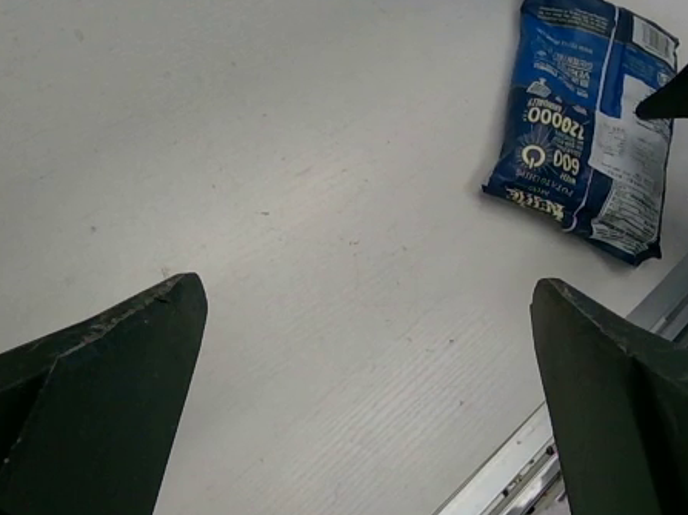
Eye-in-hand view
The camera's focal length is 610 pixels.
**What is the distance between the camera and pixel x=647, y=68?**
43.4 cm

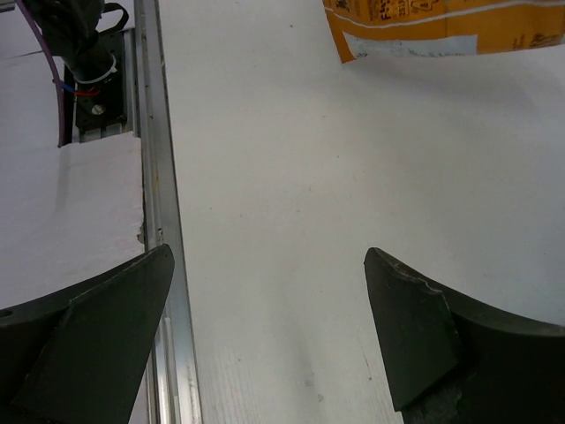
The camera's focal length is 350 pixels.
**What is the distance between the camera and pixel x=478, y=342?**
6.5 cm

